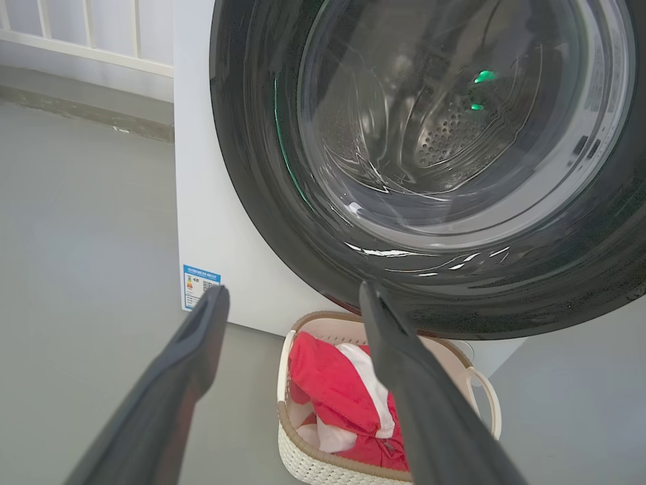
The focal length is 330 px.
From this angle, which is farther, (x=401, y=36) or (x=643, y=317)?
(x=643, y=317)

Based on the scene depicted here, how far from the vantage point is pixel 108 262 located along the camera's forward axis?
642 mm

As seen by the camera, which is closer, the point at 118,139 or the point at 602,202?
the point at 602,202

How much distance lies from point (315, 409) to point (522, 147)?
0.400 m

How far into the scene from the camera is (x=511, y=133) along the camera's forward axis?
375 millimetres

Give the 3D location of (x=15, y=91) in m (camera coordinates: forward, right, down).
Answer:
(0.989, -1.029, -0.504)

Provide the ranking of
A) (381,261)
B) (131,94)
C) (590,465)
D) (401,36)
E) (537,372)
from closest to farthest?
(401,36), (381,261), (590,465), (537,372), (131,94)

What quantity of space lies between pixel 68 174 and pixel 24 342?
1.777 ft

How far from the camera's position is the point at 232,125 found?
1.185 ft

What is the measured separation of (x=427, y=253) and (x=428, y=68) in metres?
0.213

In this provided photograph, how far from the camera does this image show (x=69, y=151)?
908 mm

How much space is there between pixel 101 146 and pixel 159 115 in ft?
0.676

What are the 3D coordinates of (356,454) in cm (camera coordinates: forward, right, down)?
(40.3, 4.0, 25.7)

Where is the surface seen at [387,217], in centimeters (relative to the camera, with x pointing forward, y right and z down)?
(44.3, 8.6, -3.3)

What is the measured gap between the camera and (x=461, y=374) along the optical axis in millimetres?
491

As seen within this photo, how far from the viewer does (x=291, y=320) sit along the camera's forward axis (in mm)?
569

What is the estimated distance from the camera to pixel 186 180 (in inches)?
17.10

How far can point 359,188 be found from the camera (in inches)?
17.17

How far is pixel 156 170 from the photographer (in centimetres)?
94.5

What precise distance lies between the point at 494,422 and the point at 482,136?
34.7cm

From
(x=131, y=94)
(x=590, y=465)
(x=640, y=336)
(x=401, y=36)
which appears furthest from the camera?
(x=131, y=94)

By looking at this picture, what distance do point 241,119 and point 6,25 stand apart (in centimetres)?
129.8
